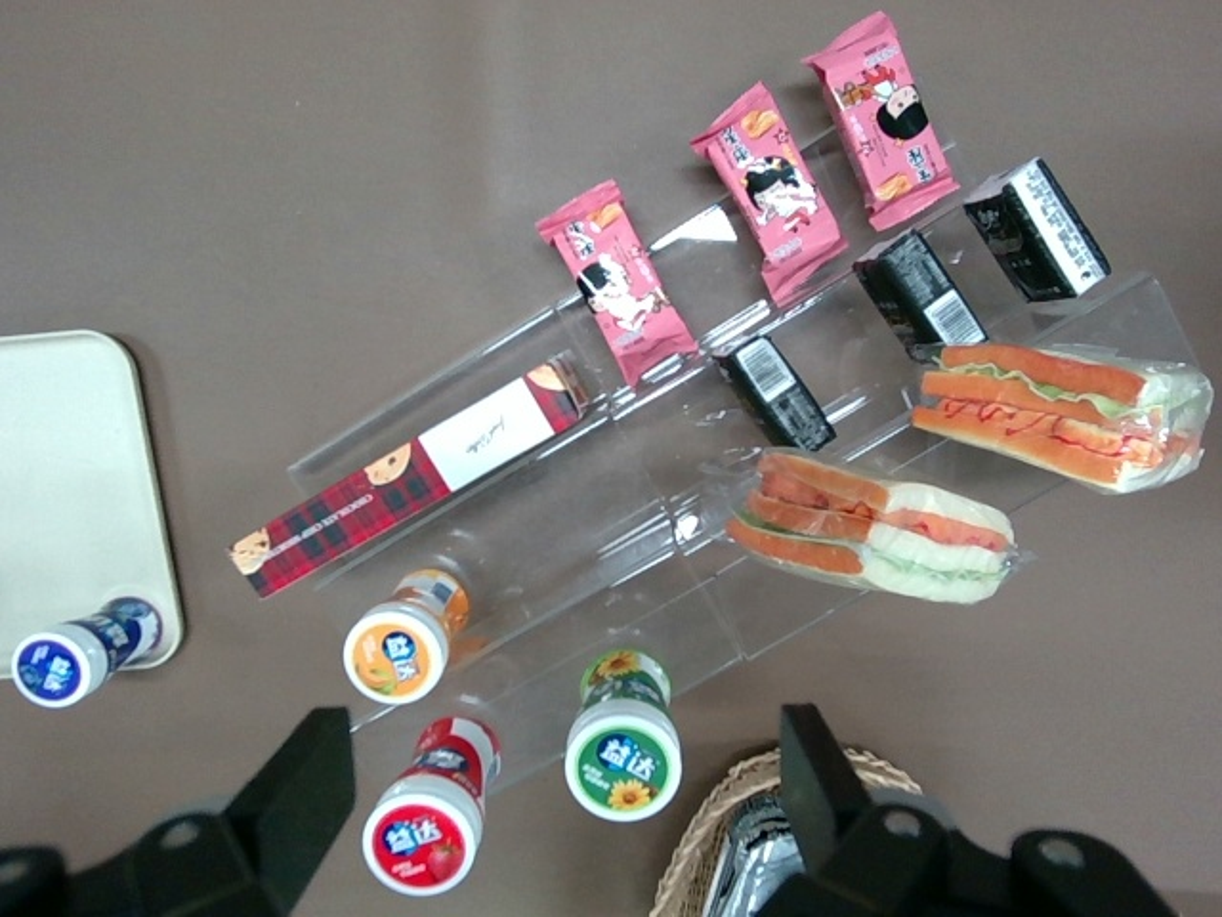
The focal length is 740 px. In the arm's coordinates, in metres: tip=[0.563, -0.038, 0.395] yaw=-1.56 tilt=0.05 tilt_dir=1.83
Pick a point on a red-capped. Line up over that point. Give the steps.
Red-capped: pixel (422, 837)
Spot straight below the gripper: (635, 455)
Offset right in the image ≈ -0.097 m
Offset up in the image ≈ -0.152 m
Image right, in the arm's axes = (cos(yaw), sin(yaw)) = (cos(-1.56), sin(-1.56)) = (0.011, -1.000)
Image up, in the arm's axes = (-sin(yaw), cos(yaw)) = (1.000, 0.011)
Move = offset right × image right + offset up × image up = -0.097 × (0.011, -1.000) + (-0.152) × (1.000, 0.011) = (-0.153, 0.095) m
Target = tip + move = (0.563, -0.038) + (-0.153, 0.095) = (0.410, 0.057) m
Length of the move = √((-0.153)² + 0.095²) = 0.180 m
Lined up already (within 0.02 m)? 0.180 ≥ 0.02, so no
